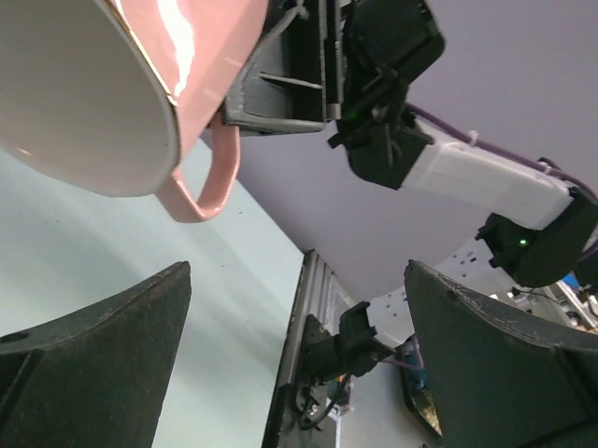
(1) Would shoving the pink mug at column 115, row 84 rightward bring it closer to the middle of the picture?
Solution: yes
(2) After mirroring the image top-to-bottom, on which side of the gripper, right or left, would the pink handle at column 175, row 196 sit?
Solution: left
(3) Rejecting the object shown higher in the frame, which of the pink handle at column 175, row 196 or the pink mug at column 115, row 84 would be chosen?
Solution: the pink handle
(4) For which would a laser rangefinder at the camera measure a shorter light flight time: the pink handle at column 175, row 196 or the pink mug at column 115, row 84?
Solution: the pink mug
